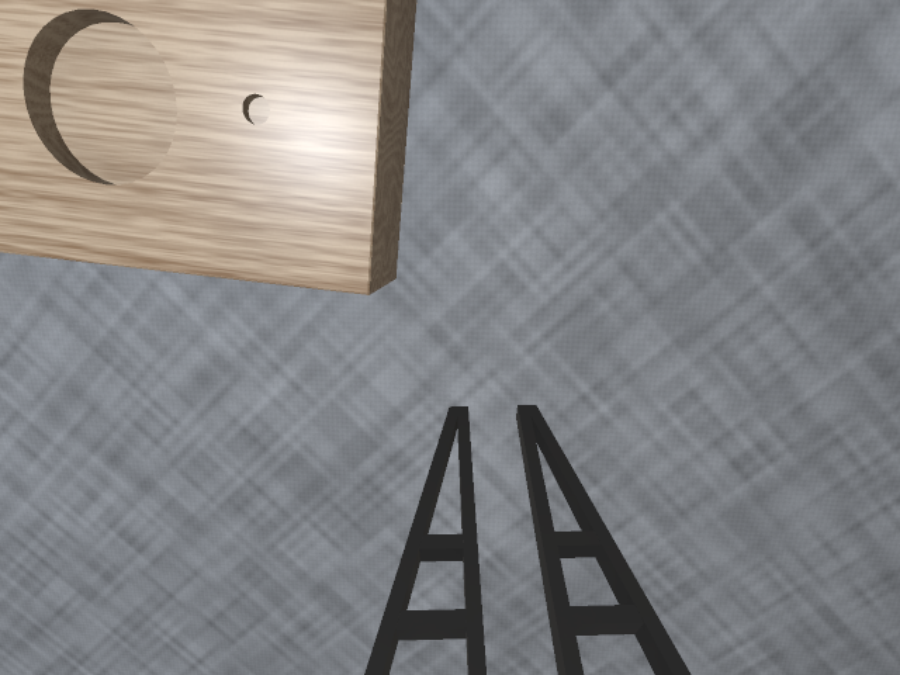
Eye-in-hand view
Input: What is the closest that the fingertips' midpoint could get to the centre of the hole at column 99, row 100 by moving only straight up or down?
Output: 5 inches
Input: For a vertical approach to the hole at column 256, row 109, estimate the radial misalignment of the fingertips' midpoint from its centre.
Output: 4 inches
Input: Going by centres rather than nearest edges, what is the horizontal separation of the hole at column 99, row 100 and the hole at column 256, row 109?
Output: 2 inches
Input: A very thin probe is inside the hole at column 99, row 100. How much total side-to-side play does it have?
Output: 2 inches
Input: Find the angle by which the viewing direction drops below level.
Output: 75 degrees
